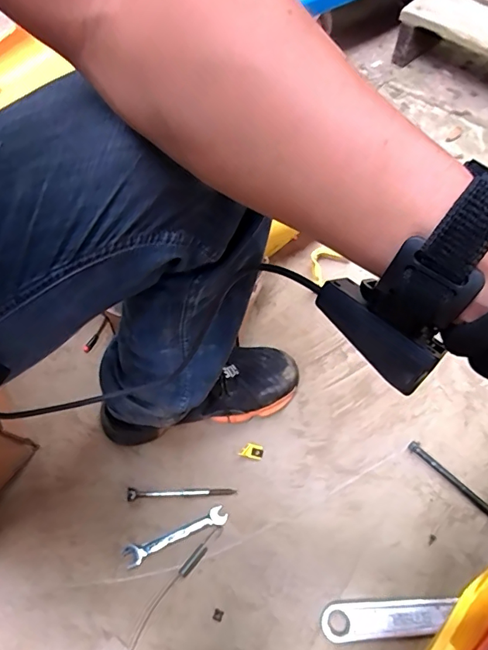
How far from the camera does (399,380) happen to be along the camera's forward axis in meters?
0.236

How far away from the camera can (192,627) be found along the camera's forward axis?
52.6cm

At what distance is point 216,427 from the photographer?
0.640 meters

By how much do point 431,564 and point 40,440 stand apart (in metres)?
0.530

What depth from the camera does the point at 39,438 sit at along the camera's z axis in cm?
63.1

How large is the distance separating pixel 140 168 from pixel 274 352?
0.412m

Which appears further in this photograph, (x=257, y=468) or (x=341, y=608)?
(x=257, y=468)

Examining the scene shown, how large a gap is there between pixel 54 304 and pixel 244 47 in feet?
0.709

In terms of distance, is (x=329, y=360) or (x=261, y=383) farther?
(x=329, y=360)

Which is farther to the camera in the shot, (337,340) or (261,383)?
(337,340)

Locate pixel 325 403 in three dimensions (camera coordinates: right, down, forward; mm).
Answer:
(118, 114, 663)

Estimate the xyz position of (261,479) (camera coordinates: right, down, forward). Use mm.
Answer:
(24, 204, 605)

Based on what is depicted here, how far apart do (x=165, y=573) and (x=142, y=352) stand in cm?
28.6

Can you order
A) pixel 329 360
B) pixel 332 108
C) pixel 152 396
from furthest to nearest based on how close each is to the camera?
pixel 329 360, pixel 152 396, pixel 332 108

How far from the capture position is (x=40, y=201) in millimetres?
274

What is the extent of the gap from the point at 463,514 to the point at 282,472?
0.770 feet

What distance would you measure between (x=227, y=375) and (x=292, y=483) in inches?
6.64

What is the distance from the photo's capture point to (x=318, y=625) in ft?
1.709

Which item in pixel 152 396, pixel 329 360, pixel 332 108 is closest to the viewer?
pixel 332 108

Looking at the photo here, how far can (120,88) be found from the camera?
20.7 cm

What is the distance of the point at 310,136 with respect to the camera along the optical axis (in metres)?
0.184

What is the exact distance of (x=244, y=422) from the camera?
0.638 m

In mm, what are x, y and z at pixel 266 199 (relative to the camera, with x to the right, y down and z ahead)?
(10, -59, 212)
